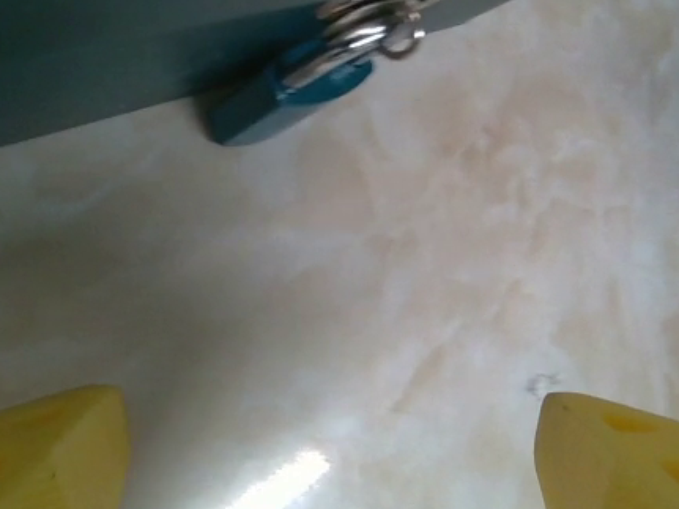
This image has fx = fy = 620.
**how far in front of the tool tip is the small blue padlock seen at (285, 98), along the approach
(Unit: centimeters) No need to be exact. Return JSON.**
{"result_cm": 3}

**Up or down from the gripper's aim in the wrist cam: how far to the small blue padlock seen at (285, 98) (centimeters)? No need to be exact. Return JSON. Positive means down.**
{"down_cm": -4}

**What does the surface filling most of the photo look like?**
It is a shiny, marble-patterned surface in cream and beige.

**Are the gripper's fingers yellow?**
Yes, they are yellow.

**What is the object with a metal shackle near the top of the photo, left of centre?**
A blue padlock

